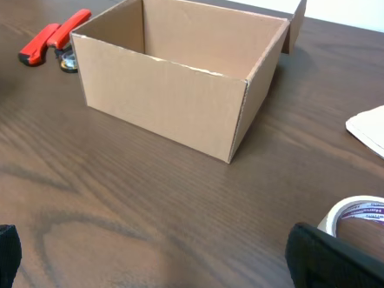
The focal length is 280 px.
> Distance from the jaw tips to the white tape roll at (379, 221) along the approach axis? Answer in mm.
About 120 mm.
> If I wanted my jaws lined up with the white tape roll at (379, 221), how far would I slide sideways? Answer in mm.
196 mm right, more or less.
